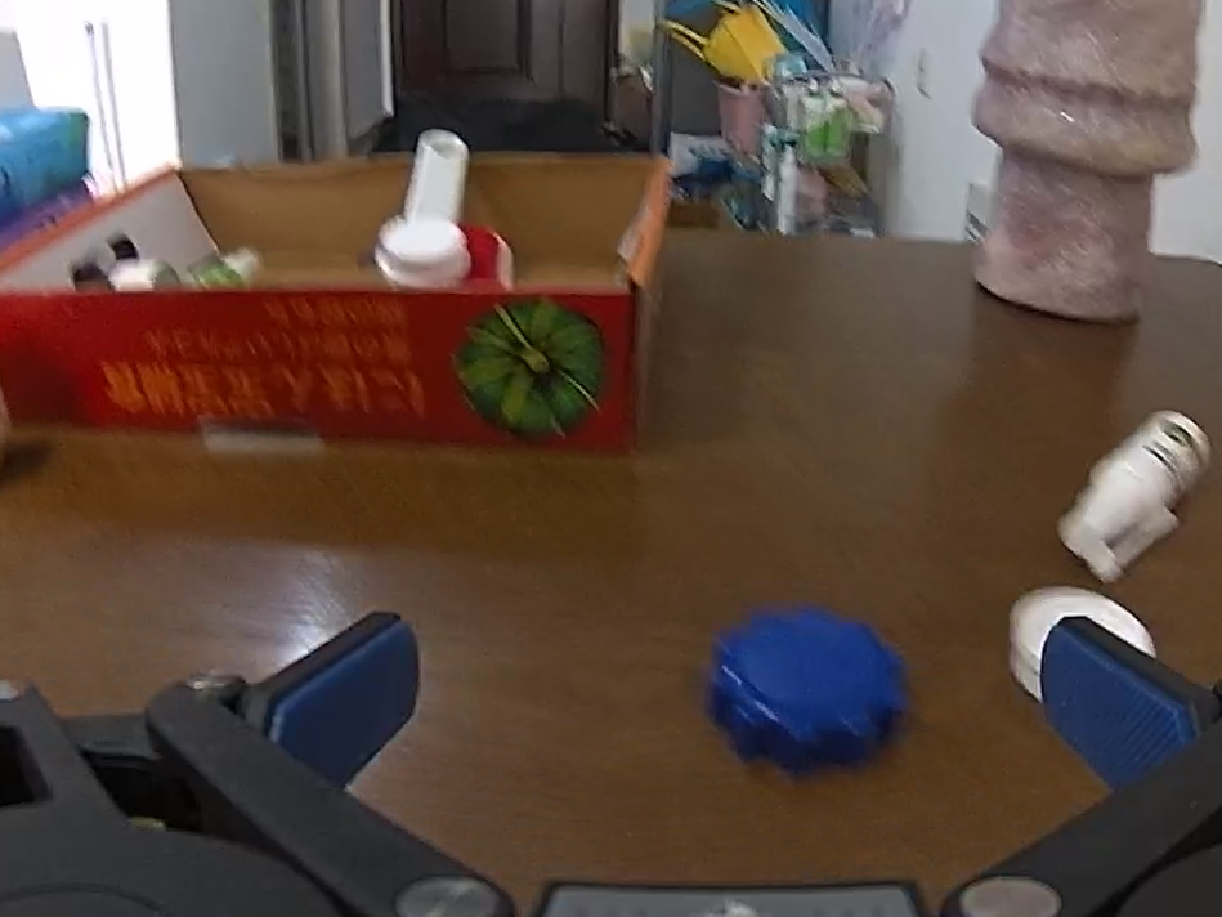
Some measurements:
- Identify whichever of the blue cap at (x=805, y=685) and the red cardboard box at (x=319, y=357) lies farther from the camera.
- The red cardboard box
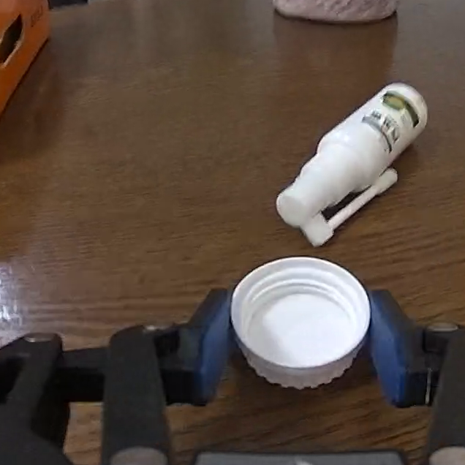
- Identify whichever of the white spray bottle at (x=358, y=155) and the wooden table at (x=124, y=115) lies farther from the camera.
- The wooden table
